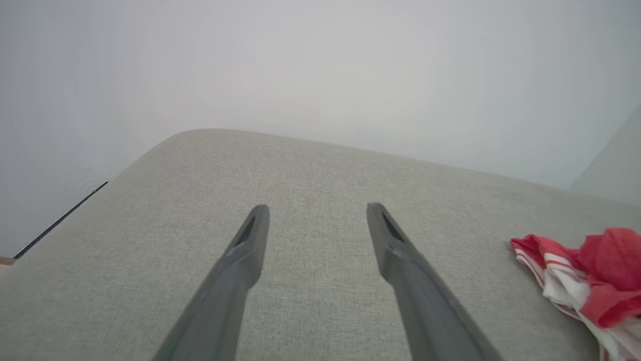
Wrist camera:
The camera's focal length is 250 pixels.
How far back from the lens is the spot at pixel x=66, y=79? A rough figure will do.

Around 50 cm

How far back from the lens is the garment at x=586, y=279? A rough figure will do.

Around 22 cm

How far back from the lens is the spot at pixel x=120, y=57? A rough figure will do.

Around 49 cm

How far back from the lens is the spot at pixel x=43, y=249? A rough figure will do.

Around 20 cm

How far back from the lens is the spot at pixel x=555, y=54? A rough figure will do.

Around 49 cm

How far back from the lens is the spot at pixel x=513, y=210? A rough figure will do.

Around 34 cm

